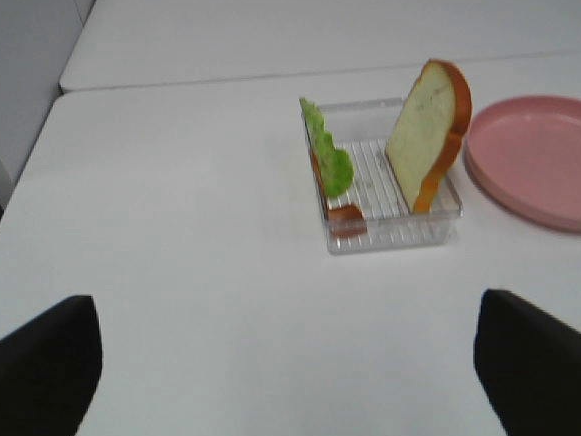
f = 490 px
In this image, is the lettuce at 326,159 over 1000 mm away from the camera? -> no
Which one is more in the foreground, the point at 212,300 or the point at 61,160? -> point at 212,300
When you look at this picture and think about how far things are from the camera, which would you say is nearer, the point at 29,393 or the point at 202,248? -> point at 29,393
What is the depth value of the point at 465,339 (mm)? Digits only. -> 431
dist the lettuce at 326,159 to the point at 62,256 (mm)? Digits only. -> 292
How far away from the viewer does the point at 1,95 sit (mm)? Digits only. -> 568
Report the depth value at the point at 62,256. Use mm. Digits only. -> 504
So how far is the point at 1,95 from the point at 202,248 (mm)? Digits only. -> 306
